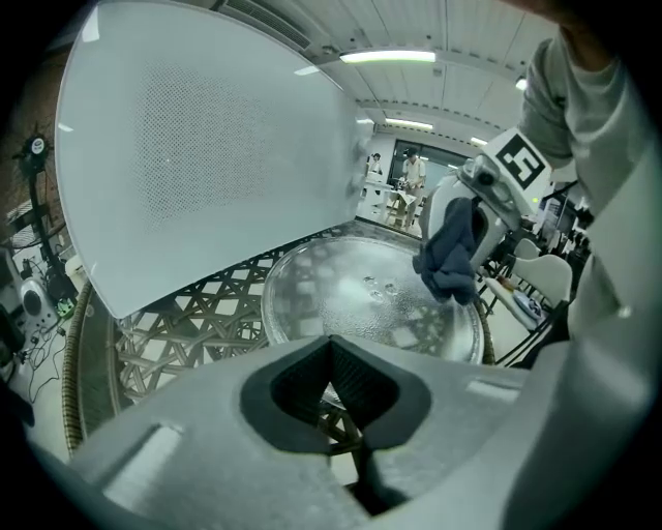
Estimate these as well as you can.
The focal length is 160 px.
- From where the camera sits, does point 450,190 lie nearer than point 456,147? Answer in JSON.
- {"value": true}
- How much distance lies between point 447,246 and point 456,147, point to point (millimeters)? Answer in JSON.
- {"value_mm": 6546}
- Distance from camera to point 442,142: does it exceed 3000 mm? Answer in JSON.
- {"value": true}
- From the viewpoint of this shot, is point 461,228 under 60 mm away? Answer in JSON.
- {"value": false}
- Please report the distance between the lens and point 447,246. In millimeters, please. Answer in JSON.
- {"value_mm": 145}
